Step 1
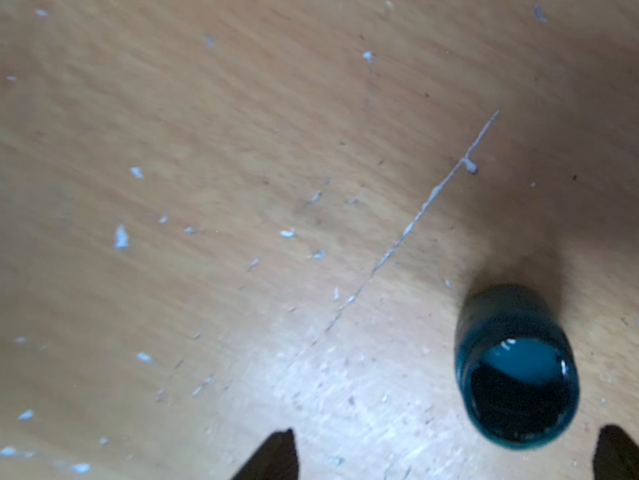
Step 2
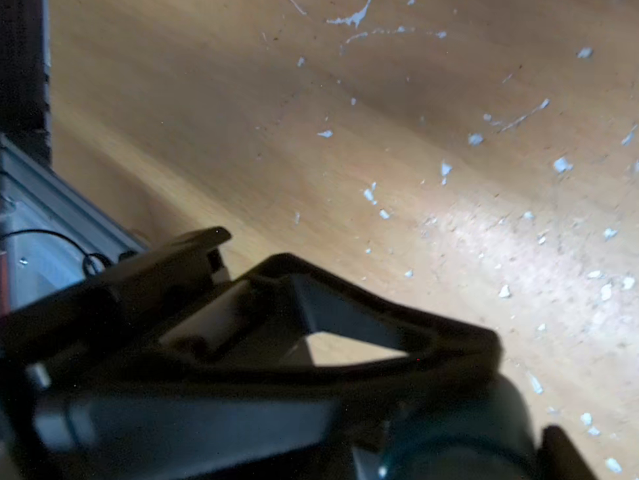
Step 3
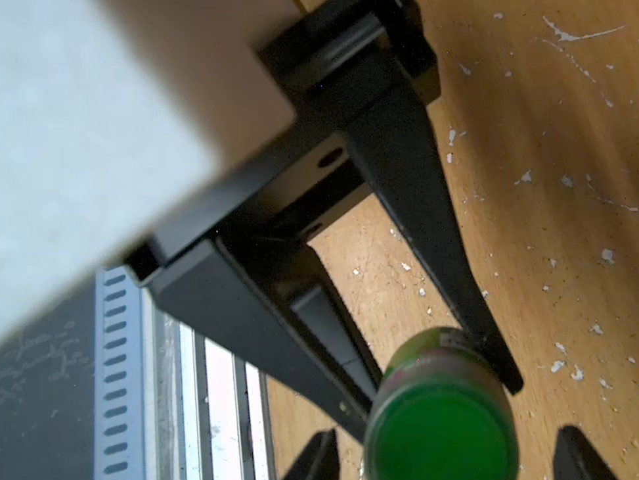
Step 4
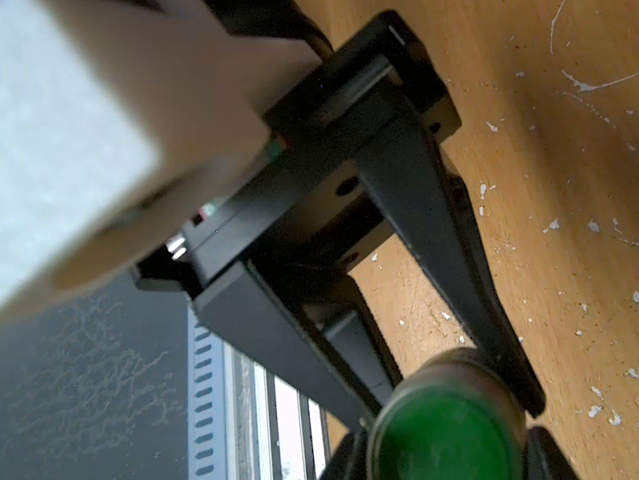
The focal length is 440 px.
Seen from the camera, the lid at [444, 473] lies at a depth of 8.8 cm.
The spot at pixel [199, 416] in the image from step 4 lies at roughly 42.5 cm from the camera.
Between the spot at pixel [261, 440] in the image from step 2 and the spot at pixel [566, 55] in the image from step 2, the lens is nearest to the spot at pixel [261, 440] in the image from step 2.
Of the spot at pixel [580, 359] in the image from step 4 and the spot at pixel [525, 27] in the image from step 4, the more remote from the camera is the spot at pixel [525, 27] in the image from step 4.
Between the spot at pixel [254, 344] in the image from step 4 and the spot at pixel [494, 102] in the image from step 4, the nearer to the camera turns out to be the spot at pixel [254, 344] in the image from step 4.
